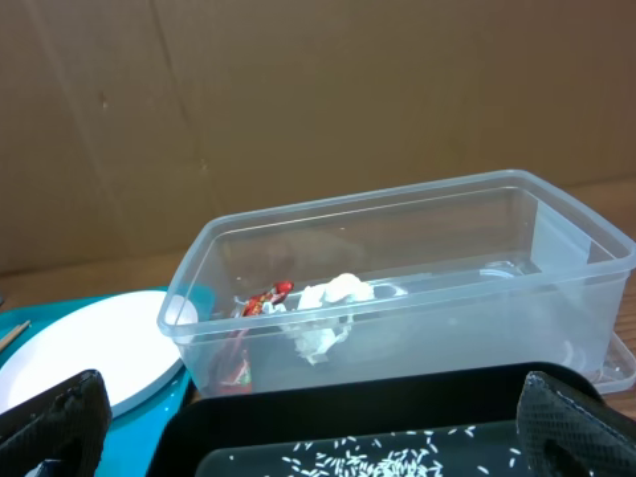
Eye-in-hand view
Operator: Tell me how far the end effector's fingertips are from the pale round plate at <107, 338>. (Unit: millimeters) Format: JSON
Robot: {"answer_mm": 421}
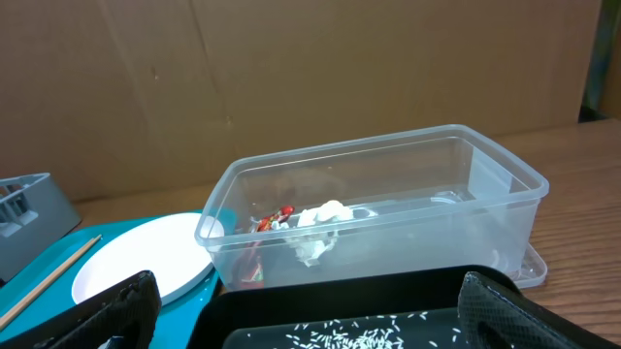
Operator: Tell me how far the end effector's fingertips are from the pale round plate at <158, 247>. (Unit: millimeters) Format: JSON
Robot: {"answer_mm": 421}
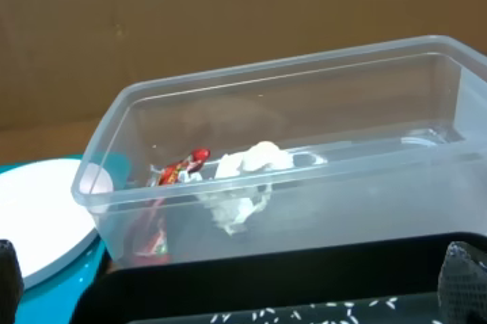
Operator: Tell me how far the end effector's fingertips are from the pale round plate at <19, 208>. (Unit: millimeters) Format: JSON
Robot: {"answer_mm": 421}
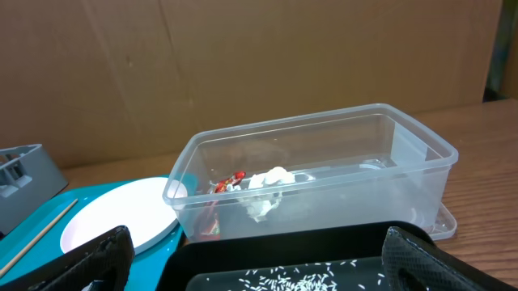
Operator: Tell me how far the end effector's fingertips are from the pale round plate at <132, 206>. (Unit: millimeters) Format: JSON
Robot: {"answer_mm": 421}
